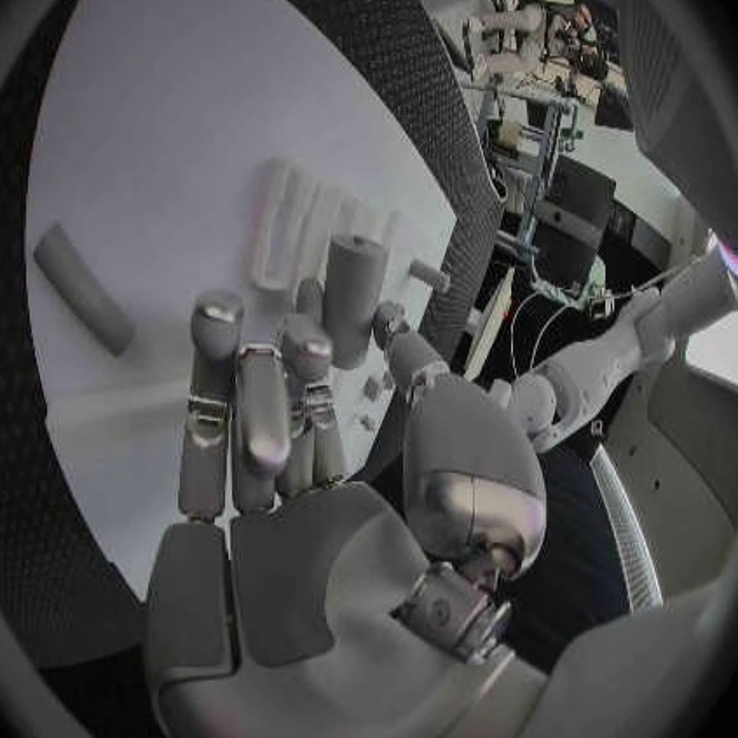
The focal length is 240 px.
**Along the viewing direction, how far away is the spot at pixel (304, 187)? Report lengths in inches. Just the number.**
4.4

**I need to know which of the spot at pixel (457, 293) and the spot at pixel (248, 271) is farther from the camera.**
spot at pixel (457, 293)

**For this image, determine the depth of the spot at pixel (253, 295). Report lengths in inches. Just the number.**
4.7

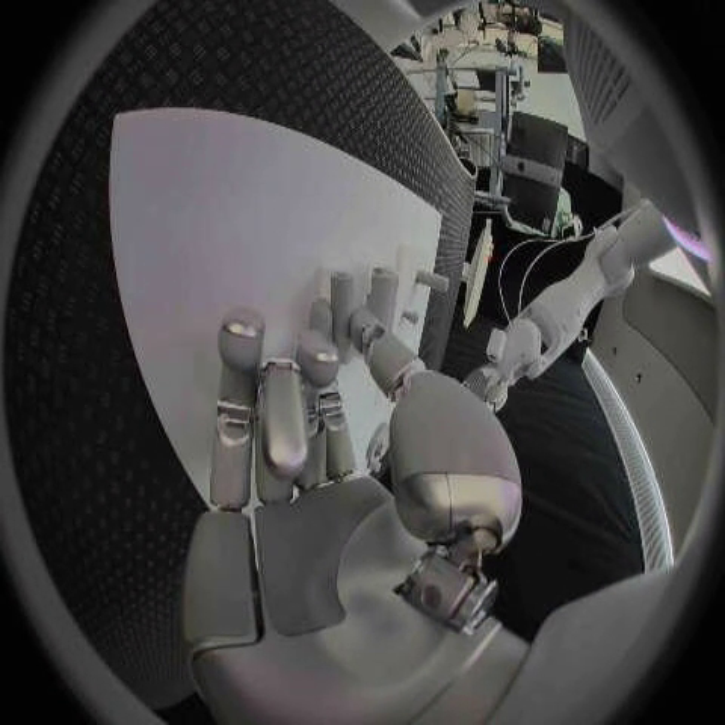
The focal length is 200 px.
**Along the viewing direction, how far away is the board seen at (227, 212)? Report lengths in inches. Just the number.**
2.8

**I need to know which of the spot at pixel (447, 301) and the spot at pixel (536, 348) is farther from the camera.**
spot at pixel (447, 301)

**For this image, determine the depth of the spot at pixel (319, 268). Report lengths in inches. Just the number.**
5.0

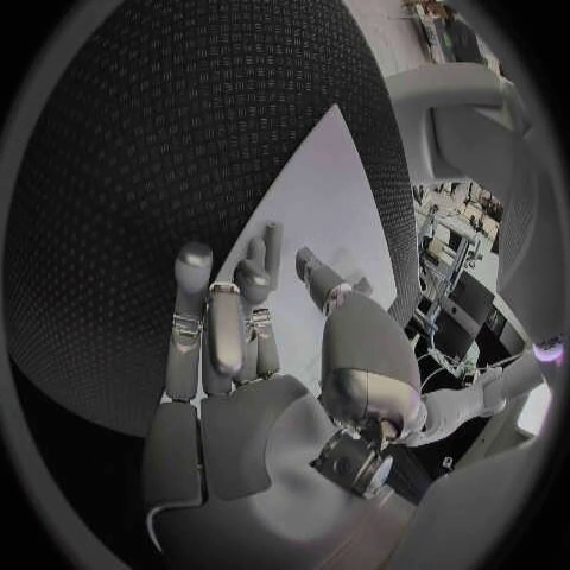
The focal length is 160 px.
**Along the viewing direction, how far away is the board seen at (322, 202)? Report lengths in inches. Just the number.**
5.7

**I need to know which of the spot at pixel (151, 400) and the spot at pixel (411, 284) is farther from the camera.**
spot at pixel (411, 284)

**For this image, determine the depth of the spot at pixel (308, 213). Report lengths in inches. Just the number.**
5.7

